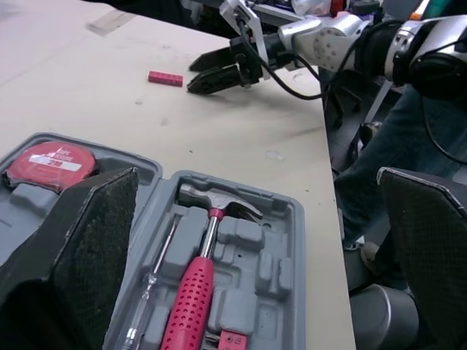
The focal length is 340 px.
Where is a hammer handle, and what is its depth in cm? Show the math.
Location: (183, 338)
Edge pixels: (170, 313), (204, 322)
Apparent size = sqrt((204 - 170)**2 + (322 - 313)**2) = 35 px
Real size ~ 2.1 cm
Distance from the camera = focal length * real size / apparent size = 340 * 2.1 / 35 = 20.4 cm
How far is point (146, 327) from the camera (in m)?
0.198
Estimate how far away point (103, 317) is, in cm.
7.4
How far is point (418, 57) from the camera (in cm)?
36.4
